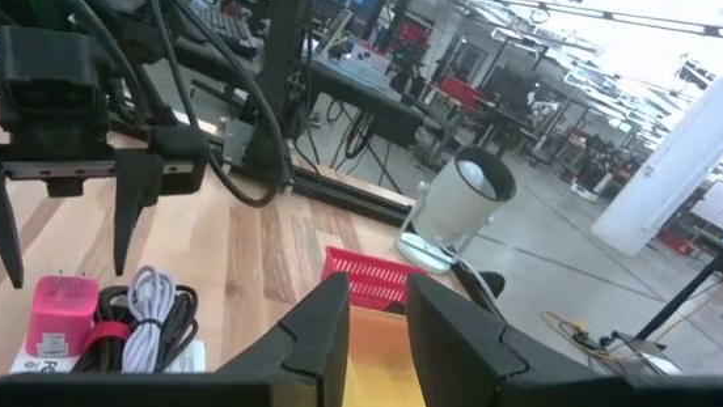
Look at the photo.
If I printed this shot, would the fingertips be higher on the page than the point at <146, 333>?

Yes.

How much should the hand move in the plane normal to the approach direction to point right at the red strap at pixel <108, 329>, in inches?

In the end effector's frame, pointing the fingers straight at the red strap at pixel <108, 329> calls for a shift of 6.2 inches to the left and 4.2 inches down.

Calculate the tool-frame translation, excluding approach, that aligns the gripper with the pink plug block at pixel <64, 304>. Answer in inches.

Aligning the claw with the pink plug block at pixel <64, 304> in gripper coordinates takes 7.0 inches to the left and 3.4 inches down.

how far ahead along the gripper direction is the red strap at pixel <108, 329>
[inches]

Measured along the approach axis, the fingertips are short of the red strap at pixel <108, 329> by 5.1 inches.

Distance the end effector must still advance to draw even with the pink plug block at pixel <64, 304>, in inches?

Moving straight along its axis, the tool tip reaches the level of the pink plug block at pixel <64, 304> after 4.9 inches.

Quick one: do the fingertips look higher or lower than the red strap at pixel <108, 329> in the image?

The fingertips are higher in the image.

